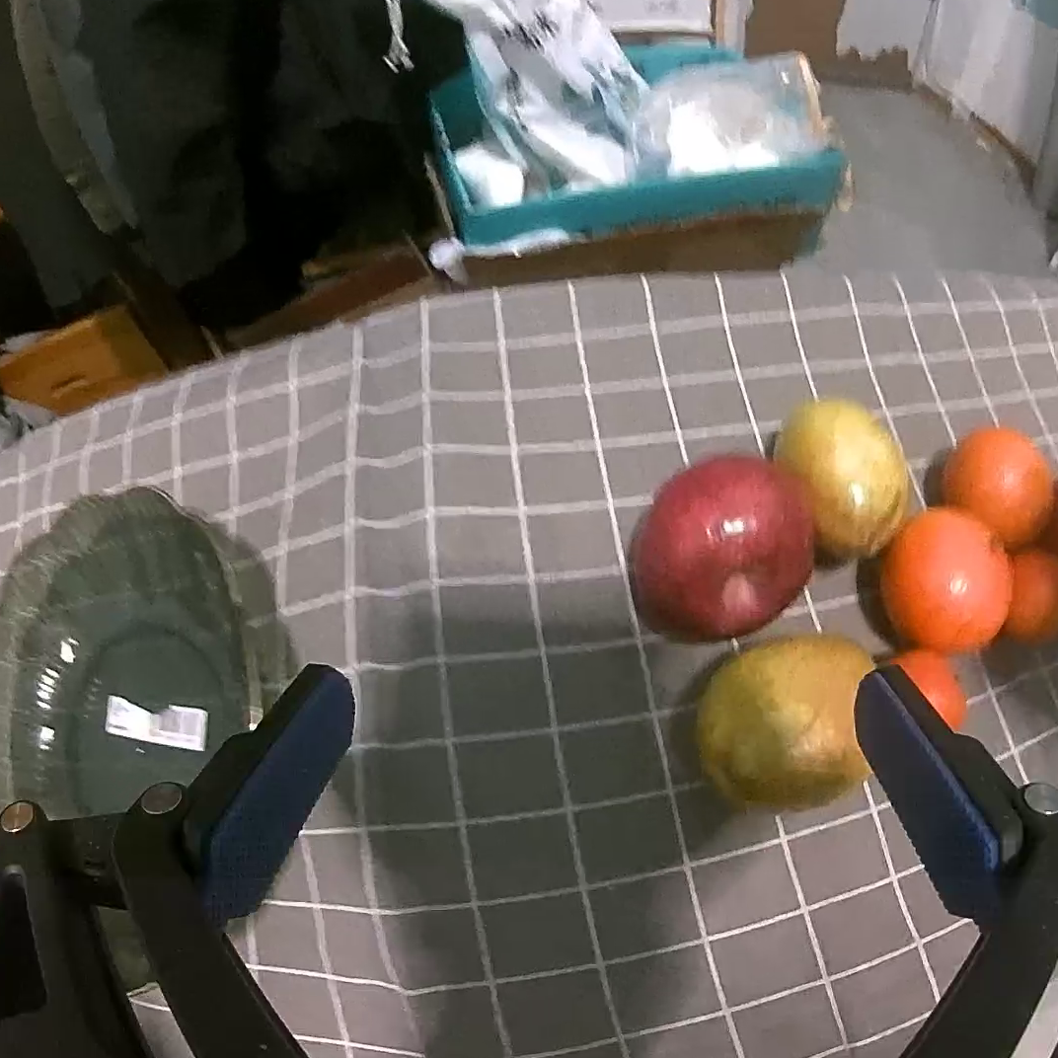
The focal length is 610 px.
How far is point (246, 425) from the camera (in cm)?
29.1
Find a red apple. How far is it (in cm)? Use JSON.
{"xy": [722, 546], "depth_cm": 20.6}
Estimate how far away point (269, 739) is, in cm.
7.7
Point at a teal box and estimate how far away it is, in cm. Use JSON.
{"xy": [810, 181], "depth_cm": 46.9}
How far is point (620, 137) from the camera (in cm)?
47.4
